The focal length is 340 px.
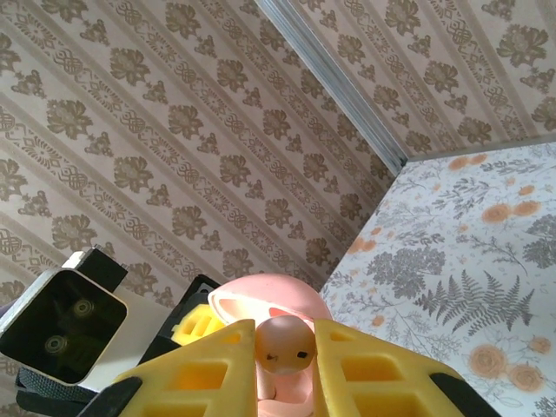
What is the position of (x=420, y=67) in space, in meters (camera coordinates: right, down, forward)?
(0.270, -0.271, 0.648)

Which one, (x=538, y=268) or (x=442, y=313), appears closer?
(x=538, y=268)

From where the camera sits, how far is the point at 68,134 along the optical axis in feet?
1.883

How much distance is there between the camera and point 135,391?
2.34 inches

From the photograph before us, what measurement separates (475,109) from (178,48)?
0.585 metres

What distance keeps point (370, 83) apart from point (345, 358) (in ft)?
2.560

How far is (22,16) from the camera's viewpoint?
0.544 meters

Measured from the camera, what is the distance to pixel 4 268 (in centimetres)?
53.7

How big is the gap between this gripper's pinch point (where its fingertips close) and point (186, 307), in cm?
9.5

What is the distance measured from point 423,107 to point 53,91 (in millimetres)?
705

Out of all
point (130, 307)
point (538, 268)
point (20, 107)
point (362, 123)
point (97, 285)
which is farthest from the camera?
point (362, 123)

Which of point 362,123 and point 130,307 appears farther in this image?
point 362,123

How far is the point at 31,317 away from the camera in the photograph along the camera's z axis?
142 millimetres

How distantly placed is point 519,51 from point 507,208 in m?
0.243

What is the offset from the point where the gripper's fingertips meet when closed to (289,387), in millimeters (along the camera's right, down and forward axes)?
(1, 16, 4)

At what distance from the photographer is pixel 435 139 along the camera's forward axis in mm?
771

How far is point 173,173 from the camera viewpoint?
2.141 feet

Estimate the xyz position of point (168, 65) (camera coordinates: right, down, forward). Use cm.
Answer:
(-21.5, -27.3, 64.5)

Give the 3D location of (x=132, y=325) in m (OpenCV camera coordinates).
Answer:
(-0.081, 0.064, 0.185)

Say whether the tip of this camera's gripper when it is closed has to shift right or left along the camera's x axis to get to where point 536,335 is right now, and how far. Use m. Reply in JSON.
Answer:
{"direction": "right", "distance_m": 0.284}

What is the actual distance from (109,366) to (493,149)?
2.368 ft

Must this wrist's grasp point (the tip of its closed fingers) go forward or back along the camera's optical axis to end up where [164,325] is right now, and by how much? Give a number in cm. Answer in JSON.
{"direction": "forward", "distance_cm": 8.0}

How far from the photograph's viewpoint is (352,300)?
62.5 cm

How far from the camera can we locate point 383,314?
549 mm

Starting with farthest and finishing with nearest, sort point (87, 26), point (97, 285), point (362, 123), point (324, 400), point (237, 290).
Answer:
point (362, 123) > point (87, 26) > point (97, 285) > point (237, 290) > point (324, 400)

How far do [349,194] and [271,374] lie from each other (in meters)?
0.769
